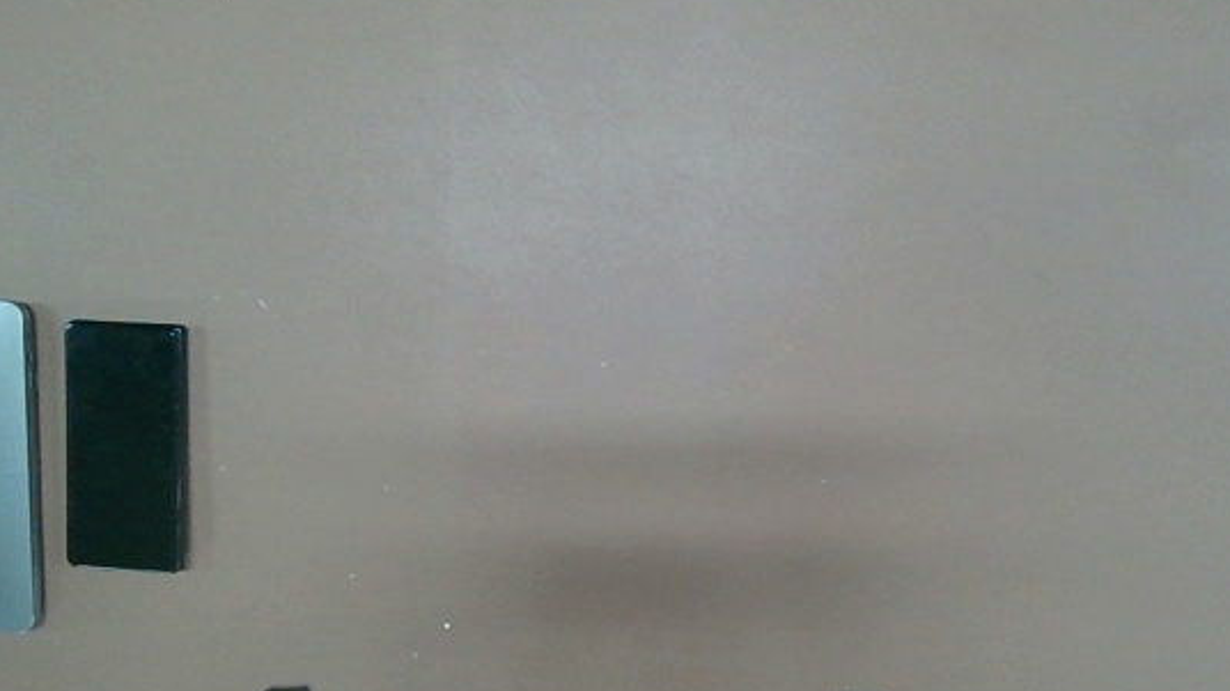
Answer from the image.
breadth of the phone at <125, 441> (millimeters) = 75
